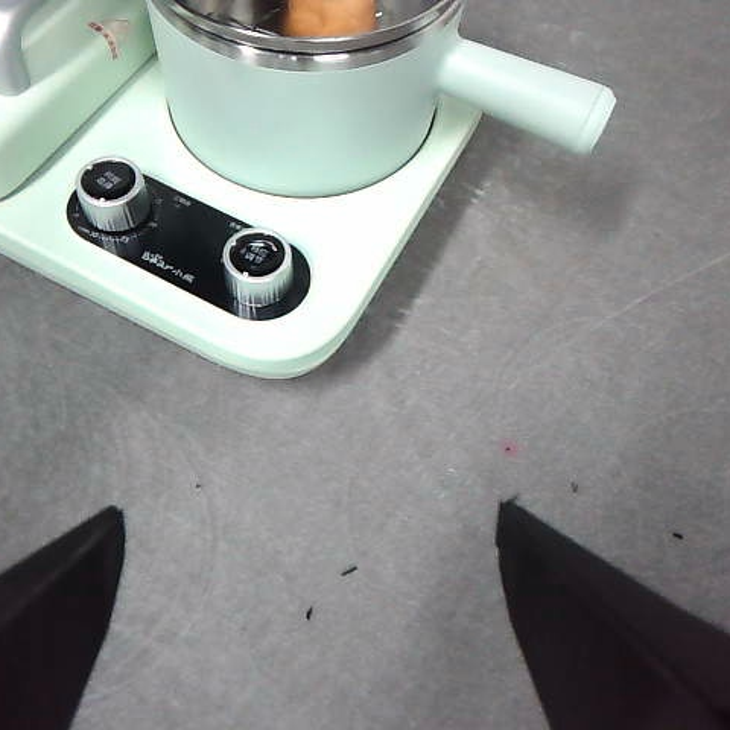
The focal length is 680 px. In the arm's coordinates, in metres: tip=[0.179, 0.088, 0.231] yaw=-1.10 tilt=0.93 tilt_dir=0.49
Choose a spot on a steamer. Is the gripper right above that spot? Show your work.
Steamer: pixel (307, 114)
Going straight down, the gripper lands at: (318, 685)
Error right in the picture: about -0.005 m
Error up in the picture: about 0.224 m
Picture right, in the arm's axes = (cos(yaw), sin(yaw)) = (cos(-1.10), sin(-1.10)) = (0.454, -0.891)
Picture up, in the arm's axes = (-sin(yaw), cos(yaw)) = (0.891, 0.454)
Move = error right * picture right + error up * picture up = -0.005 * (0.454, -0.891) + 0.224 * (0.891, 0.454) = (0.197, 0.106) m
New position = tip + move = (0.179, 0.088) + (0.197, 0.106) = (0.376, 0.194) m
Length of the move = sqrt(0.197^2 + 0.106^2) = 0.224 m
Lined up (within 0.02 m)? 0.224 >= 0.02, so no
